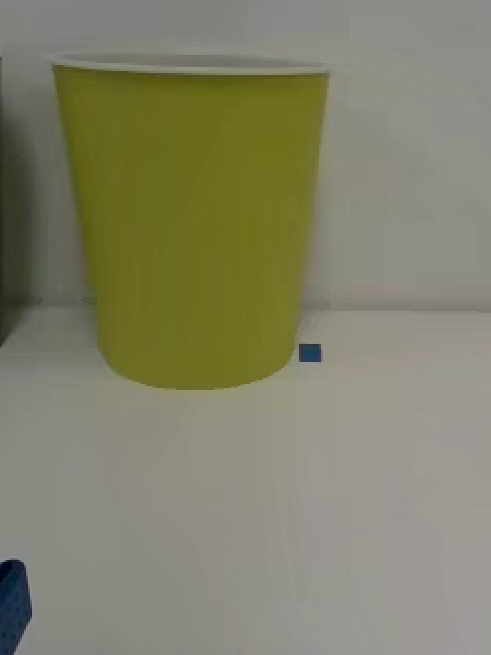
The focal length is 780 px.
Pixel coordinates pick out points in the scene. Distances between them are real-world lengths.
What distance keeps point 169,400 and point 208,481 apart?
11.2 centimetres

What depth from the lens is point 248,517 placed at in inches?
17.27

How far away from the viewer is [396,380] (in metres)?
0.607

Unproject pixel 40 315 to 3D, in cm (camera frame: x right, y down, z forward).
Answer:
(-18.7, -1.0, 73.5)

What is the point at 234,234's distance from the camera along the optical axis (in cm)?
54.0

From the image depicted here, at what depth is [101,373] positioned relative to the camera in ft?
2.018

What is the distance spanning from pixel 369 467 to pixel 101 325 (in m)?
0.247

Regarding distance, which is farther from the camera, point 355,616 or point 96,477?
point 96,477

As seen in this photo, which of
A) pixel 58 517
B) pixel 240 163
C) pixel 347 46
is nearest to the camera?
pixel 58 517

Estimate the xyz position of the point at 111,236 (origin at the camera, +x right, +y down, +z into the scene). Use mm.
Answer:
(-92, -64, 557)

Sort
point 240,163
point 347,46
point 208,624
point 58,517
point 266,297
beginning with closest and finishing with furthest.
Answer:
1. point 208,624
2. point 58,517
3. point 240,163
4. point 266,297
5. point 347,46

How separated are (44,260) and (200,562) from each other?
42.7 cm

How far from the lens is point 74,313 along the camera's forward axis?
73.6 centimetres

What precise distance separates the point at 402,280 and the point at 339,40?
229mm

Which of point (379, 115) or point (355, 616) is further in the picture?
point (379, 115)

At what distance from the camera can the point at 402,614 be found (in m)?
0.365

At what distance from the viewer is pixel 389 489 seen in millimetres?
466

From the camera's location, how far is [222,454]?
1.652ft

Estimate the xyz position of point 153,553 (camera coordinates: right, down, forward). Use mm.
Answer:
(-48, 119, 411)

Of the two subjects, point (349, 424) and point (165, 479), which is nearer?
point (165, 479)

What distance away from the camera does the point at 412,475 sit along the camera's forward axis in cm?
48.0

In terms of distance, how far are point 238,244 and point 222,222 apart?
20 mm

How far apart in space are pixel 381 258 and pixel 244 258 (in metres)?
0.231
